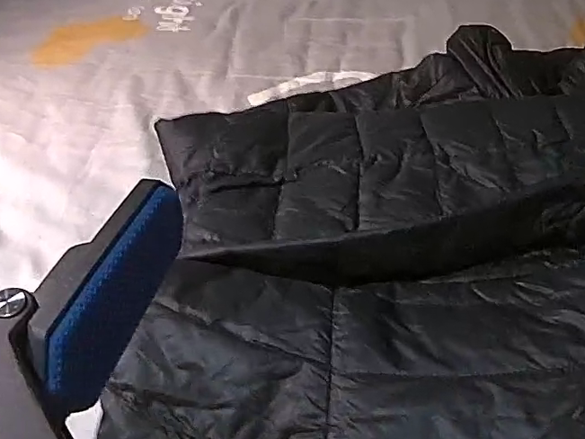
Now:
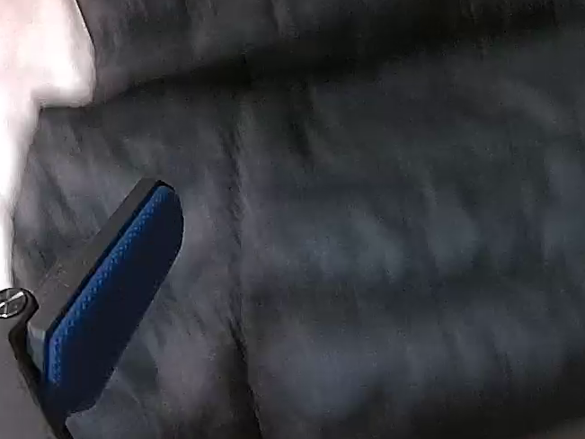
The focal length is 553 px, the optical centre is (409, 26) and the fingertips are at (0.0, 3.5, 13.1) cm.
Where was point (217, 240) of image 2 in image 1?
[306, 414]
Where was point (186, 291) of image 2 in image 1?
out of view
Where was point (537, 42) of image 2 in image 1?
out of view
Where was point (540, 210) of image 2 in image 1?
out of view
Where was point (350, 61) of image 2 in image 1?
[431, 264]
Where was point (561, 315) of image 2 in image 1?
out of view
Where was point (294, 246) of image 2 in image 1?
[374, 426]
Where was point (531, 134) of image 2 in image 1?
out of view
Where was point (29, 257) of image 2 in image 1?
[127, 407]
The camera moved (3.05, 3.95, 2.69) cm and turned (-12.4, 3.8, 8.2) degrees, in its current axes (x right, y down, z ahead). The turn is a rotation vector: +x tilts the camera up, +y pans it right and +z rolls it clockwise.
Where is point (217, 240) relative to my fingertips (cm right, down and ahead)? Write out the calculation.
Same point in image 1: (306, 414)
Lens distortion: too large to triangulate
Depth ~ 15.8 cm
Right of the camera ~ -6.1 cm
Down from the camera ~ 6.8 cm
From the fingertips = (right, down, depth) - fingertips = (-6.1, 6.8, 15.8) - (0.0, 3.5, 13.1) = (-6.1, 3.3, 2.7) cm
If I closed now, would that point be between the fingertips? no
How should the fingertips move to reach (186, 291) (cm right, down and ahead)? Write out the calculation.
Same point in image 1: out of view, so can't triangulate
Depth ~ 14.7 cm
Right of the camera ~ -6.9 cm
Down from the camera ~ 8.2 cm
From the fingertips = (right, down, depth) - fingertips = (-6.9, 8.2, 14.7) - (0.0, 3.5, 13.1) = (-6.9, 4.7, 1.6) cm
If I closed now, would that point be between the fingertips? no
